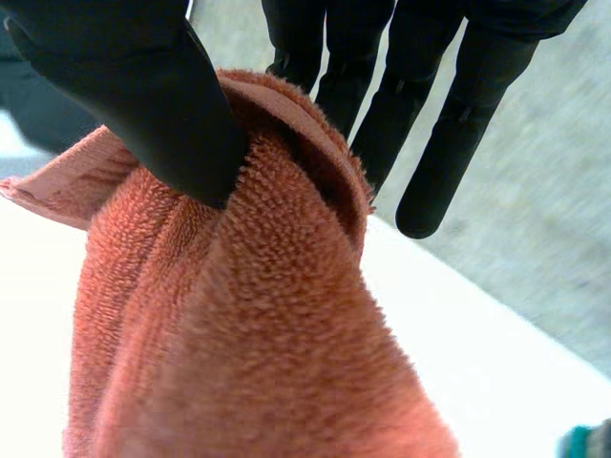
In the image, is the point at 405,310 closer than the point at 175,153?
No

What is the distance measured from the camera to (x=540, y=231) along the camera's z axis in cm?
59.1

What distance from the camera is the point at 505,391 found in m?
0.448

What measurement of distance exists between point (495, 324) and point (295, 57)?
1.880ft

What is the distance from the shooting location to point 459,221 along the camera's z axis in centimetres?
66.1

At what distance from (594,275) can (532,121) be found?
0.824ft

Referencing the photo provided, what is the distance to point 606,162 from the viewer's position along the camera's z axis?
20.80 inches

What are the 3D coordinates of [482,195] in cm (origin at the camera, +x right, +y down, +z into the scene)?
(30.3, -5.2, 63.0)

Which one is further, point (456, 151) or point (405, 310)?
point (405, 310)

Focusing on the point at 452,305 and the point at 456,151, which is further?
the point at 452,305

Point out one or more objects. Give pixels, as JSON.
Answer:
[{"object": "towel", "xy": [257, 353]}]

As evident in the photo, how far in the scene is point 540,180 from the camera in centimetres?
57.8

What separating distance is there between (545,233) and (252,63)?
0.674 m

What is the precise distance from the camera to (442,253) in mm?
688

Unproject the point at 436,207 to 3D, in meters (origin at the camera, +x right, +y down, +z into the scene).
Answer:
(0.048, -0.007, 0.134)

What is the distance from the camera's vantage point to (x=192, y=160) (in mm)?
79

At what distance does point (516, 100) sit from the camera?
0.574 m

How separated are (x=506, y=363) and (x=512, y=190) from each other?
0.271 meters
